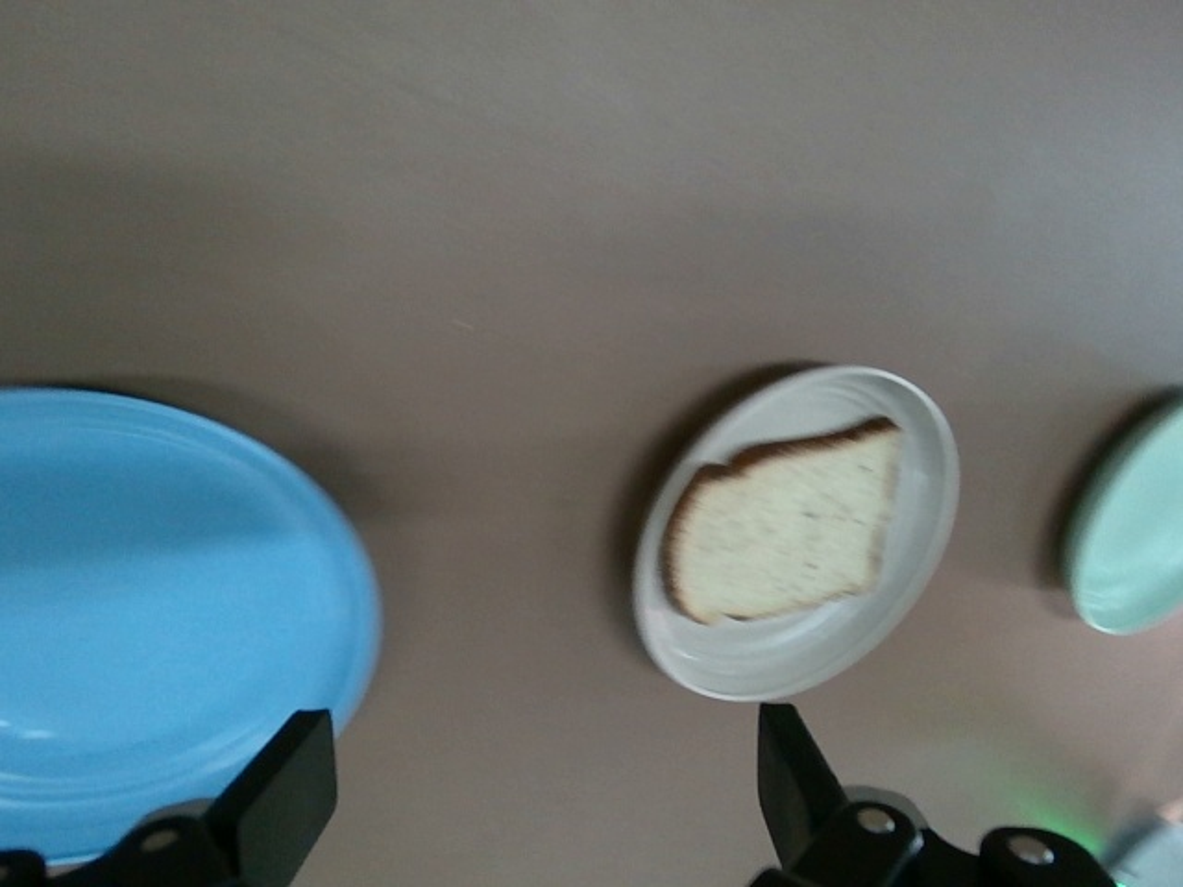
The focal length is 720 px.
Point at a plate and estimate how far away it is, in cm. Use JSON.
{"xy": [762, 660], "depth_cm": 41.7}
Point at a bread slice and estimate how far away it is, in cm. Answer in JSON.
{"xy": [779, 531], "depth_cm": 37.5}
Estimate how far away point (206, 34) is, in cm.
22.5
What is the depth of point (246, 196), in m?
0.25
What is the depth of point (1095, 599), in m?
0.54
